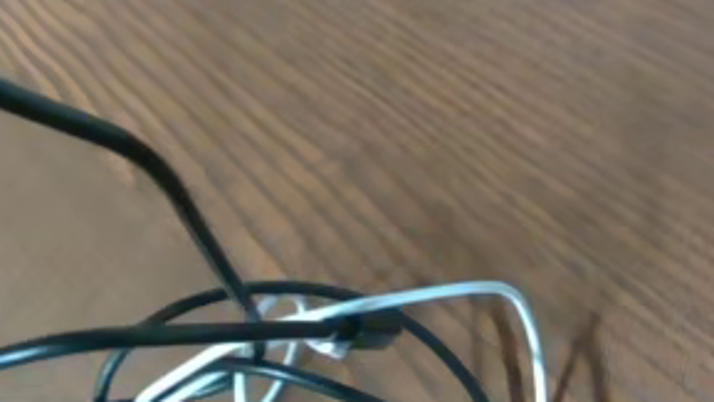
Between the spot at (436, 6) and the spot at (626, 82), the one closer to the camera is the spot at (626, 82).
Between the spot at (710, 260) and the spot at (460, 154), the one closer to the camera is the spot at (710, 260).
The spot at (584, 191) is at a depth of 30 centimeters.
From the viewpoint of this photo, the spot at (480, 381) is 29 centimeters away.
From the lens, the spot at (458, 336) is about 30 centimeters away.
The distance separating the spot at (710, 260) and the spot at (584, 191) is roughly 5 centimeters.
